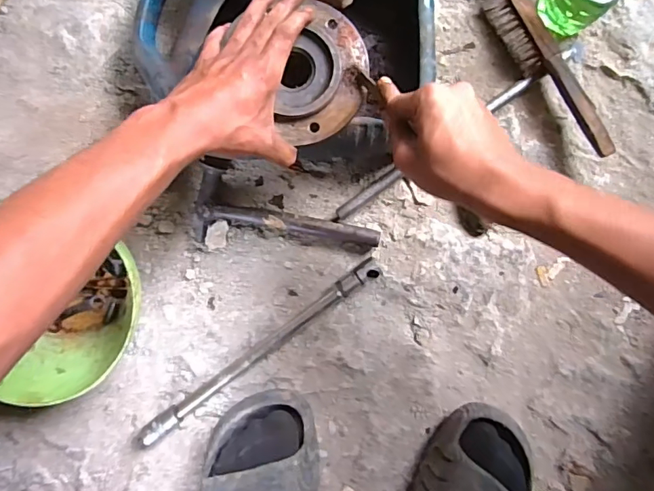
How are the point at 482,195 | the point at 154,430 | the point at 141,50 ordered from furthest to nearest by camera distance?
the point at 154,430, the point at 141,50, the point at 482,195

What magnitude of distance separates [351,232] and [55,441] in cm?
38.3

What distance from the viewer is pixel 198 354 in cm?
55.7

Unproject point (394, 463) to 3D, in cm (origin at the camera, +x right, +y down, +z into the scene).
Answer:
(7.7, 23.7, 56.2)

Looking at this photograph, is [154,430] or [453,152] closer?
[453,152]

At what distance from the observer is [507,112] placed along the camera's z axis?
537 millimetres

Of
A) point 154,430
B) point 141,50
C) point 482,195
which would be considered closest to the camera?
point 482,195

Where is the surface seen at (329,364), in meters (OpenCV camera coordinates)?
(0.005, 0.129, 0.557)

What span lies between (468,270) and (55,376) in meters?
0.444

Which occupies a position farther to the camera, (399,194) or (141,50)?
(399,194)

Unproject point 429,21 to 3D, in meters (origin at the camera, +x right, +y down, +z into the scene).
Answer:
(0.102, -0.223, 0.449)

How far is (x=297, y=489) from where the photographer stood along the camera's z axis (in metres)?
0.491

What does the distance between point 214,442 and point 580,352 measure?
408 mm

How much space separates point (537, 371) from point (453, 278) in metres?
0.147

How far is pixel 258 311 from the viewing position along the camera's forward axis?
552mm

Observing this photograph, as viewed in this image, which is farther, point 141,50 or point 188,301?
point 188,301

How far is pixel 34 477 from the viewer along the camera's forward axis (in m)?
0.563

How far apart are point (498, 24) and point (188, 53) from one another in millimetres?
339

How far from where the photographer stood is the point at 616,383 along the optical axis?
53.9cm

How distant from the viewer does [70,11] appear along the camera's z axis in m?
0.521

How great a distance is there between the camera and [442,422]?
558 millimetres

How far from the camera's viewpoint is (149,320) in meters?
0.559

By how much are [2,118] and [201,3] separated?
254 millimetres
